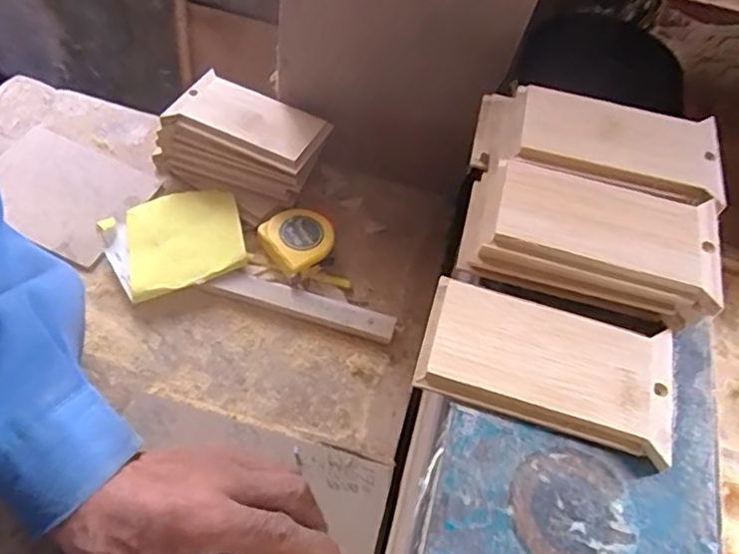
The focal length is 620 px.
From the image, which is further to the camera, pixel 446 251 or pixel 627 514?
pixel 446 251

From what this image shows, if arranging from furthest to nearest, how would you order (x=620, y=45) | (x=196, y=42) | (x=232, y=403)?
(x=196, y=42)
(x=620, y=45)
(x=232, y=403)

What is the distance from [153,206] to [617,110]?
35.5 centimetres

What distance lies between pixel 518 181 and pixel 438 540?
190 millimetres

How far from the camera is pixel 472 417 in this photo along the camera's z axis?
0.970 ft

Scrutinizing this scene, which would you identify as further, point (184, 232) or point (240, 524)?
point (184, 232)

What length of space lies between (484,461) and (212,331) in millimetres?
255

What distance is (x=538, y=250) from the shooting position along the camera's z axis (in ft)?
1.061

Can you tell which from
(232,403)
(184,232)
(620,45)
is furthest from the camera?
(620,45)

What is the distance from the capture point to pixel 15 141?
54.4cm

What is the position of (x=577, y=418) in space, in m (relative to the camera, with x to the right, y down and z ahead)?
(0.098, 0.067, 0.293)

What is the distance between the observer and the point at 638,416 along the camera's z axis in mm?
295

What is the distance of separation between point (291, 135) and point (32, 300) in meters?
0.231

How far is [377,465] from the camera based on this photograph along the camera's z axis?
0.418m

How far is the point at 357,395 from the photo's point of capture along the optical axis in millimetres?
457

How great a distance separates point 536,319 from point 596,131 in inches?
5.21

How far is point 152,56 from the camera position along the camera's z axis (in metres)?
1.404

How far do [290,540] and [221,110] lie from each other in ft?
1.114

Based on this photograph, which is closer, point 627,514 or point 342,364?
point 627,514

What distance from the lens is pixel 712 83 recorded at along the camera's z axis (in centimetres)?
70.5

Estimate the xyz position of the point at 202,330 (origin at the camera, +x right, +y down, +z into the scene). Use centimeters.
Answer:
(-12.8, 4.1, 46.8)

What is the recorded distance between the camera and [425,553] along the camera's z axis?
260mm

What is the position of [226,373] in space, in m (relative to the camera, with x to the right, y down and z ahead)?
(-0.106, 0.071, 0.454)
